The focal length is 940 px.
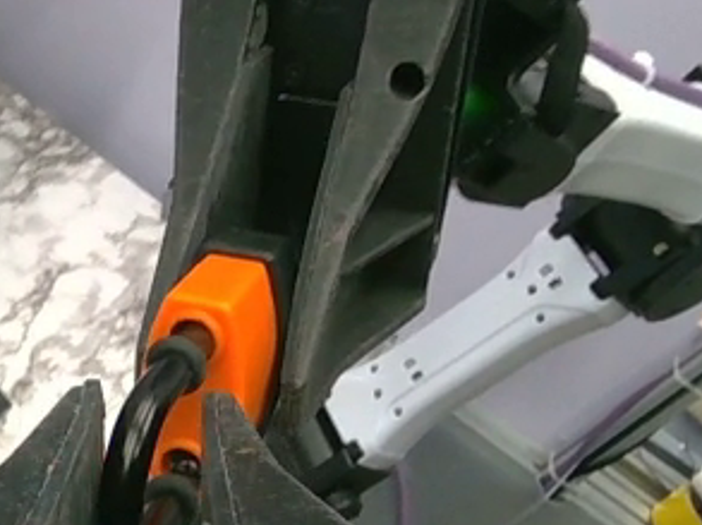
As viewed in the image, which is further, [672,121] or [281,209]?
[672,121]

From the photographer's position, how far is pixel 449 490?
90.2cm

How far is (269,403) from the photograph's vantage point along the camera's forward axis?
0.20 m

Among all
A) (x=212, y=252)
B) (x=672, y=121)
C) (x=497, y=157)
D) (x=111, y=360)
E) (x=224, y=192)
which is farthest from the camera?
(x=111, y=360)

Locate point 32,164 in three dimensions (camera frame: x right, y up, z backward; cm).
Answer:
(-30.5, 9.5, -87.0)

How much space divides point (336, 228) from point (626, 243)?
0.41 m

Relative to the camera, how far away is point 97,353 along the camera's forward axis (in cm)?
76.4

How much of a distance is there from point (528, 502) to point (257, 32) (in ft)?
2.65

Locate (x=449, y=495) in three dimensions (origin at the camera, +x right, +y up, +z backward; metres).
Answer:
(0.090, -0.218, -0.899)

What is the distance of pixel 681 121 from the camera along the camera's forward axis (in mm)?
481

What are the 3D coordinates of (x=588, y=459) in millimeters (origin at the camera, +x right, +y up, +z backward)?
(229, -194, -964)

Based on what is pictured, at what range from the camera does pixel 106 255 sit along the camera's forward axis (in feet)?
2.77

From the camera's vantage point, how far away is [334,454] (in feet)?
2.11

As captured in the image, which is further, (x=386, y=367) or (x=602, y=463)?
(x=602, y=463)

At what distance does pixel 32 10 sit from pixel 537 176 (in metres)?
0.71

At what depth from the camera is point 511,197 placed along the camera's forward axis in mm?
380

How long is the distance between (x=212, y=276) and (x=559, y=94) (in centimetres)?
21.2

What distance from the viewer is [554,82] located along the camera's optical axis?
0.35m

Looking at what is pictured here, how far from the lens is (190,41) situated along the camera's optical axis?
8.75 inches

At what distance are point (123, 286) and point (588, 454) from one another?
1.582 feet

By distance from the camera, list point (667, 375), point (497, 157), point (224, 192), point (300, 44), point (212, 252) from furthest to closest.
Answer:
1. point (667, 375)
2. point (497, 157)
3. point (300, 44)
4. point (224, 192)
5. point (212, 252)

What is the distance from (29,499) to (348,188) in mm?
124

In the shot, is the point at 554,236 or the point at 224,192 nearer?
the point at 224,192
